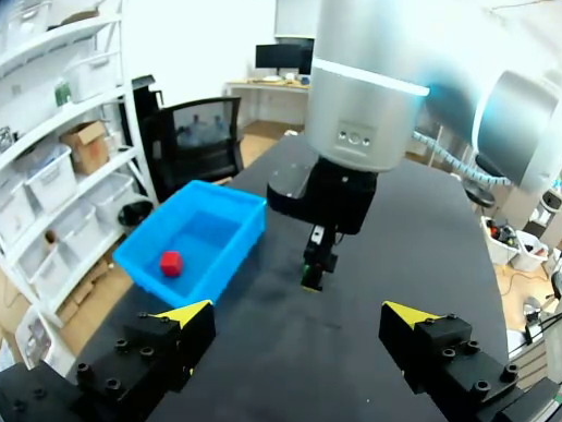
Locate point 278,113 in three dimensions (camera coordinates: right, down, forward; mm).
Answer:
(-55, -1398, 3113)

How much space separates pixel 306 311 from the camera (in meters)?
0.31

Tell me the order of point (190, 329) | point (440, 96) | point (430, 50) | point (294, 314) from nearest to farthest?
point (190, 329) → point (430, 50) → point (440, 96) → point (294, 314)

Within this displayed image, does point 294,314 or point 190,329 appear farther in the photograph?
point 294,314

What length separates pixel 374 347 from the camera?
25.7cm

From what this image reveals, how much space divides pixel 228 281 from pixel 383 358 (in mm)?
257

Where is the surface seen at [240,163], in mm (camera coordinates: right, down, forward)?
(-242, -283, 1324)

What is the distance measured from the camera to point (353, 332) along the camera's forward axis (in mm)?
278

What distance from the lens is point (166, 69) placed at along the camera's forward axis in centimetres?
159.8

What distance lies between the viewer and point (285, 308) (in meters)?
0.31

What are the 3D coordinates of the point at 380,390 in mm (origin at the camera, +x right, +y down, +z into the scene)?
(122, 228, 204)

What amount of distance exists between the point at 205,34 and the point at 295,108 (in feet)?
5.30

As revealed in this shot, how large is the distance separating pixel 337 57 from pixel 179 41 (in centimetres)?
230.4

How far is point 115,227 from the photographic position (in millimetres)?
1196

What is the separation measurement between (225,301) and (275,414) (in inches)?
6.98

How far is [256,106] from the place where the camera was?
3.12 meters

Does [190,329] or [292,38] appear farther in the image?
[292,38]

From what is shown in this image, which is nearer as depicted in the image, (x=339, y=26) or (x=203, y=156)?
(x=339, y=26)

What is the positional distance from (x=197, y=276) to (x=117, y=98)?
159.1cm

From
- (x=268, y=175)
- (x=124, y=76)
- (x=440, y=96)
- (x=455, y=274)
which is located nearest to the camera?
(x=440, y=96)

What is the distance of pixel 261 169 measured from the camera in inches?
24.93

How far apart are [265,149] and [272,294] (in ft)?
7.35

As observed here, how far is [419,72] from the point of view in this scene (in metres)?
0.12
